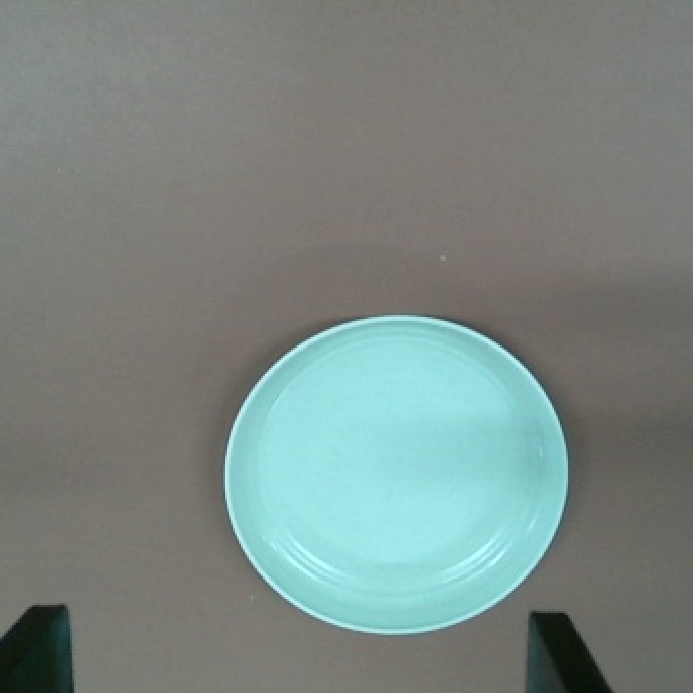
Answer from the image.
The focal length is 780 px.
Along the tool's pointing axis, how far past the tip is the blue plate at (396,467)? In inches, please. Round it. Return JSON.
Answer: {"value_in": 12}
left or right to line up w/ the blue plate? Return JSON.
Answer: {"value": "right"}
